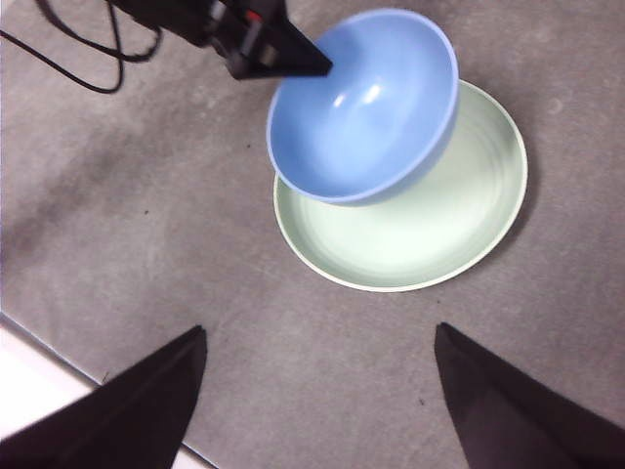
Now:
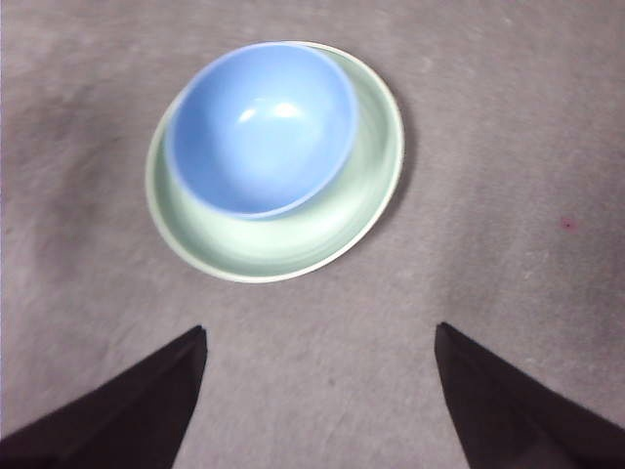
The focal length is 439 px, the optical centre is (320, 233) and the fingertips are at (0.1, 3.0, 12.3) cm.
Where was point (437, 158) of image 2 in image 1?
[560, 200]
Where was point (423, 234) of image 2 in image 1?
[536, 272]
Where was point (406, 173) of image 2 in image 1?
[524, 211]
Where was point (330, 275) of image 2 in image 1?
[432, 297]
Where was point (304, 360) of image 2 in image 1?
[397, 374]
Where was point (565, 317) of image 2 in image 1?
out of view
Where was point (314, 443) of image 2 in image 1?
[398, 455]
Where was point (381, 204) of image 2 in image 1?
[497, 236]
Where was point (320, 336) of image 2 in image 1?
[416, 355]
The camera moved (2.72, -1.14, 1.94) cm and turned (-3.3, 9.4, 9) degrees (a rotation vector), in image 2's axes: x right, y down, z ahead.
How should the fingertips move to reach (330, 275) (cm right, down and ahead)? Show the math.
Same point in image 1: (432, 297)
Lens distortion: small
With the camera's turn undone = (432, 297) rotated by (3.3, -9.4, -9) degrees = (364, 258)
Disparity in x = 364 − 330 = 34 px
Pixels from centre = 364 − 320 = 44 px
Depth = (focal length × move right − pixels from centre × move ahead) / disparity = (439 × 2.72 − 44 × 1.94) / 34 = (1194.08 − 85.36) / 34 = 1108.72 / 34 = 32.6 cm
Right of the camera = (x − centre x) × depth / focal length = (330 − 320) × 32.6 / 439 = 0.7 cm
Down from the camera = (y − centre y) × depth / focal length = (275 − 233) × 32.6 / 439 = 3.1 cm
Offset = (right, down, depth) − fingertips = (0.7, 3.1, 32.6) − (0.1, 3.0, 12.3) = (0.6, 0.1, 20.3) cm
Is that point where the fingertips would close? no
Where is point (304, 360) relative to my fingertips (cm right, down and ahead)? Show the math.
Same point in image 1: (397, 374)
Lens distortion: small
With the camera's turn undone = (397, 374) rotated by (3.3, -9.4, -9) degrees = (342, 337)
Disparity in x = 342 − 304 = 38 px
Pixels from centre = 342 − 320 = 22 px
Depth = (focal length × move right − pixels from centre × move ahead) / disparity = (439 × 2.72 − 22 × 1.94) / 38 = (1194.08 − 42.68) / 38 = 1151.4 / 38 = 30.3 cm
Right of the camera = (x − centre x) × depth / focal length = (304 − 320) × 30.3 / 439 = -1.1 cm
Down from the camera = (y − centre y) × depth / focal length = (360 − 233) × 30.3 / 439 = 8.8 cm
Offset = (right, down, depth) − fingertips = (-1.1, 8.8, 30.3) − (0.1, 3.0, 12.3) = (-1.2, 5.8, 18.0) cm
Is that point where the fingertips would close? no
